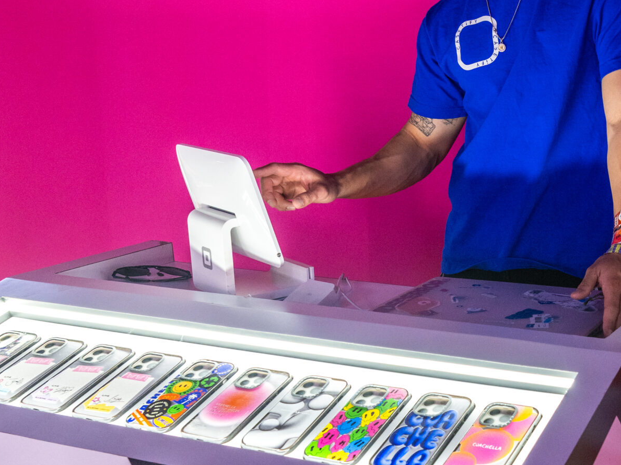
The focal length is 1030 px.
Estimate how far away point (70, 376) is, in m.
1.604
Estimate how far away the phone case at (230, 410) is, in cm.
147.9
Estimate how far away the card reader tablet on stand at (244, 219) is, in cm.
180.0
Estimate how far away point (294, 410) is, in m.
1.430
